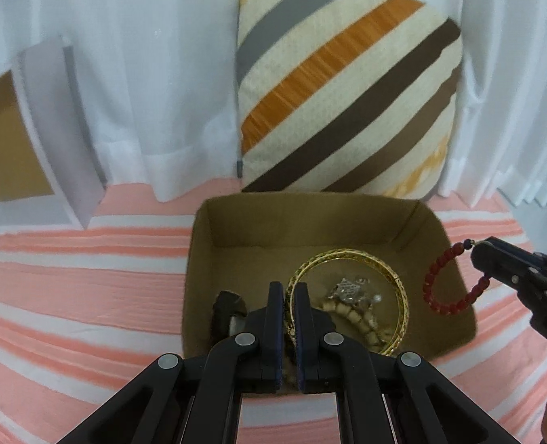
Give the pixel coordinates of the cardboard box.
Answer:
(429, 225)

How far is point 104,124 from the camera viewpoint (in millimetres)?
335

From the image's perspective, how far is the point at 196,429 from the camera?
0.134 feet

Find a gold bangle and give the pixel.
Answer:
[403, 302]

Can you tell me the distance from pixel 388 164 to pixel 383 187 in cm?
4.4

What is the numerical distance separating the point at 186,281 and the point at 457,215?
516 millimetres

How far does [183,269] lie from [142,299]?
0.229 ft

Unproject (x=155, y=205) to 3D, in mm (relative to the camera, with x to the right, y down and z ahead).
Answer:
(-196, -28, 384)

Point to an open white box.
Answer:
(45, 141)

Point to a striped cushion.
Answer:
[340,88]

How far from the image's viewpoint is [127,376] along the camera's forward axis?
205mm

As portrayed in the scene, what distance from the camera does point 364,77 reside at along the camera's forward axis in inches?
10.75

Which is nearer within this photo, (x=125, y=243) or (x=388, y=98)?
(x=388, y=98)

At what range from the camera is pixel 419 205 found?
11.73 inches

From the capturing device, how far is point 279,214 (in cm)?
29.0

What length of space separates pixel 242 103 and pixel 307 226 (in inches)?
7.55

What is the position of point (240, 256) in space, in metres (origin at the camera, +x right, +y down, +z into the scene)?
(-0.043, 0.045, 0.323)

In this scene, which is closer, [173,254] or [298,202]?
[298,202]

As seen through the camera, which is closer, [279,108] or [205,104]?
[279,108]

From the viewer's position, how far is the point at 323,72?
0.270 metres

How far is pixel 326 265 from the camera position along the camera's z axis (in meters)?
0.324
